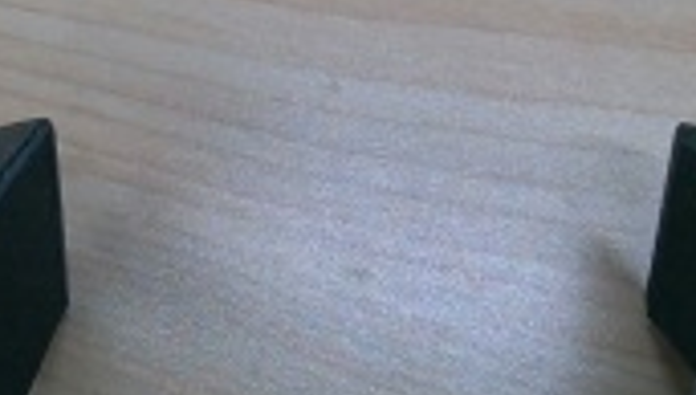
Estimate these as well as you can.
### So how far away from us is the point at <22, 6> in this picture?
about 119 mm

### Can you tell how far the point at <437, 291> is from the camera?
about 105 mm

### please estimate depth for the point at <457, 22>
about 122 mm

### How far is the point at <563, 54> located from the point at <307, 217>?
about 42 mm

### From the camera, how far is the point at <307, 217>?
about 108 mm

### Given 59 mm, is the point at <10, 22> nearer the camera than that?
no

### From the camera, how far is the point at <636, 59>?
about 121 mm

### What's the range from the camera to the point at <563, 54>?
about 121 mm

